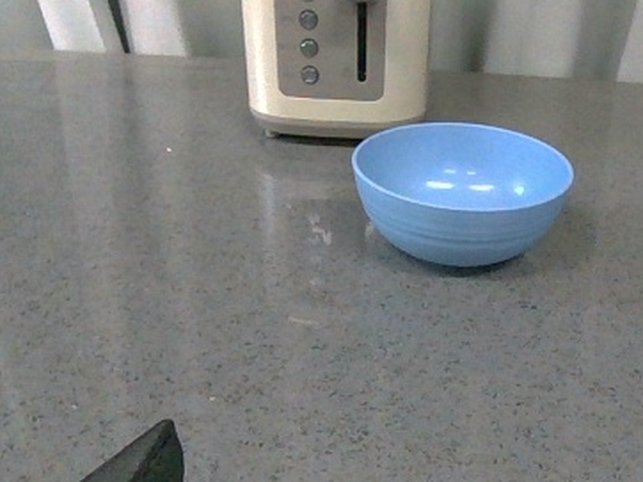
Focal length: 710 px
How far forward, along the gripper's axis, is the blue bowl at pixel (462, 194) from the tips of the jaws?
Answer:
The approach depth from the fingertips to the blue bowl at pixel (462, 194) is about 38.6 cm.
